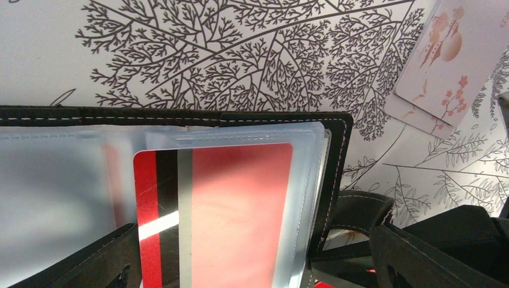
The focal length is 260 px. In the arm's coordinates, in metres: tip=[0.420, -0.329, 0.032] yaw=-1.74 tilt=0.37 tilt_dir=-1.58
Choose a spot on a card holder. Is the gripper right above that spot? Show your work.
Card holder: at (81, 121)
Spot straight below the gripper: (252, 221)
Gap right in the picture: about -0.050 m
Gap up in the picture: about 0.045 m
Picture right, in the arm's axes = (cos(yaw), sin(yaw)) = (cos(-1.74), sin(-1.74)) = (-0.168, -0.986)
Picture up, in the arm's axes = (-sin(yaw), cos(yaw)) = (0.986, -0.168)
Move = gap right * picture right + gap up * picture up = -0.050 * (-0.168, -0.986) + 0.045 * (0.986, -0.168) = (0.053, 0.042) m
New position = tip + move = (0.420, -0.329) + (0.053, 0.042) = (0.473, -0.287) m
Length of the move = sqrt(0.053^2 + 0.042^2) = 0.068 m
Lined up (within 0.02 m)? 0.068 >= 0.02, so no
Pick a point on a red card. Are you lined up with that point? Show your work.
Red card: at (218, 186)
Spot straight below the gripper: (252, 221)
Gap right in the picture: about -0.012 m
Gap up in the picture: about 0.019 m
Picture right, in the arm's axes = (cos(yaw), sin(yaw)) = (cos(-1.74), sin(-1.74)) = (-0.168, -0.986)
Picture up, in the arm's axes = (-sin(yaw), cos(yaw)) = (0.986, -0.168)
Move = gap right * picture right + gap up * picture up = -0.012 * (-0.168, -0.986) + 0.019 * (0.986, -0.168) = (0.021, 0.009) m
New position = tip + move = (0.420, -0.329) + (0.021, 0.009) = (0.441, -0.320) m
Length of the move = sqrt(0.021^2 + 0.009^2) = 0.023 m
Lined up (within 0.02 m)? 0.023 >= 0.02, so no
